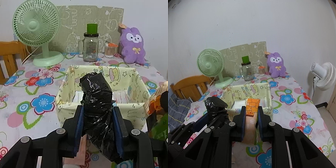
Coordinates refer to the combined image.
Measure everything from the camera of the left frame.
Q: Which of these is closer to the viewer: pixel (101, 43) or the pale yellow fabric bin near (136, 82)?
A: pale yellow fabric bin near (136, 82)
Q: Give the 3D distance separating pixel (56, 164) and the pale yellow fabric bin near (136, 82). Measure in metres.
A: 0.291
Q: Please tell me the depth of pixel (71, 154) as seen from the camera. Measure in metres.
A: 0.064
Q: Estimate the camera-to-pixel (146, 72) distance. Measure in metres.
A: 0.501
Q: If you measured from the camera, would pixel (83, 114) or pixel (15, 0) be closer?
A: pixel (83, 114)
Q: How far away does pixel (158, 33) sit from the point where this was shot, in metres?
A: 0.608
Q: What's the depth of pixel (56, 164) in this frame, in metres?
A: 0.050
